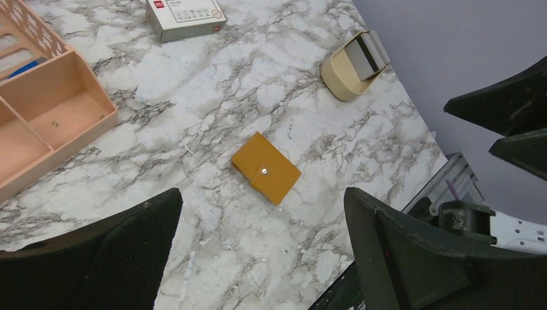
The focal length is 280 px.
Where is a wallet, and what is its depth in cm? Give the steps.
Position in the image: (272, 174)
Endpoints: (242, 147), (288, 191)
Apparent size = sqrt((288 - 242)^2 + (191 - 147)^2) = 64 px
True size: about 10.2 cm
Depth = focal length * true size / apparent size = 280 * 10.2 / 64 = 44.6 cm
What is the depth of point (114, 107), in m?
0.346
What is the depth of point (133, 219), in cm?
9.8
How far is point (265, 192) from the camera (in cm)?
43.2
